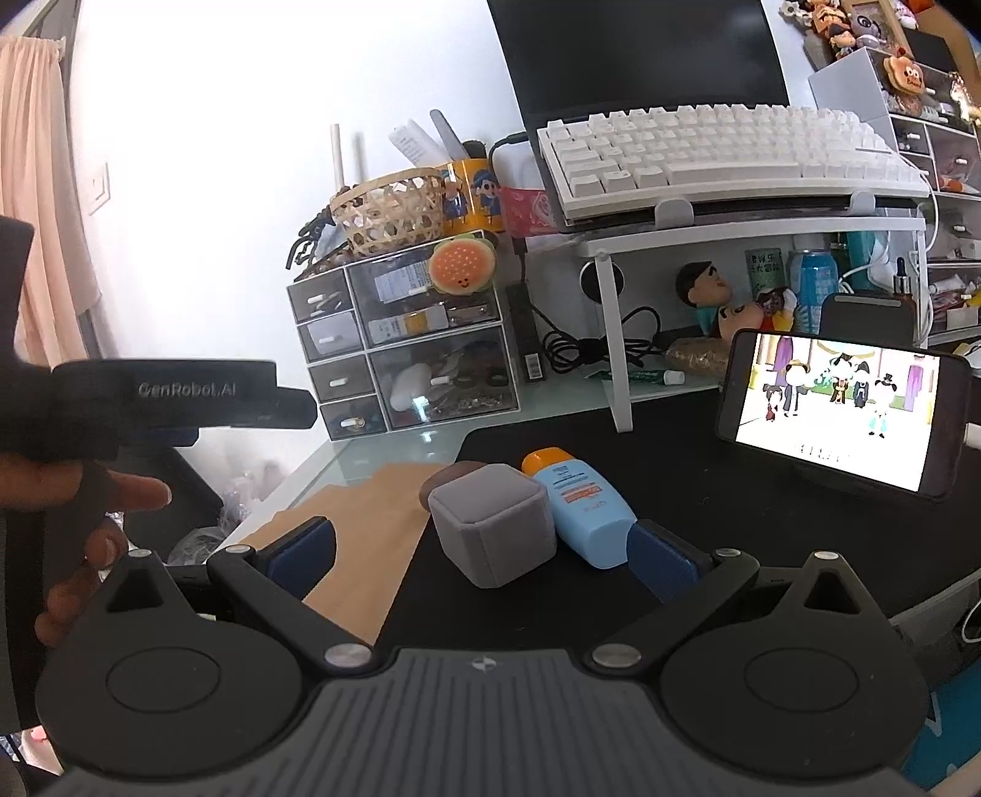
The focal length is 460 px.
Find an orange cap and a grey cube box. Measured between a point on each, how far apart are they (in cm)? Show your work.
Orange cap: pixel (543, 458), depth ≈ 28.6 cm
Grey cube box: pixel (492, 515), depth ≈ 20.3 cm
Difference in the image plane ≈ 3.8 cm
Depth difference = 28.6 − 20.3 = 8.3 cm
Distance = √(difference in the image plane² + depth difference²) = √(3.8² + 8.3²) = 9.1 cm
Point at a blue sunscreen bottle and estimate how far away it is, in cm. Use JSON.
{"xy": [594, 521], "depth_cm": 21.0}
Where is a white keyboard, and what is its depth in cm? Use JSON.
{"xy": [621, 162], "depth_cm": 28.6}
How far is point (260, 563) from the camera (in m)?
0.089
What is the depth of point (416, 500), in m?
0.323
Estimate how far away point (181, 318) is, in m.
0.647
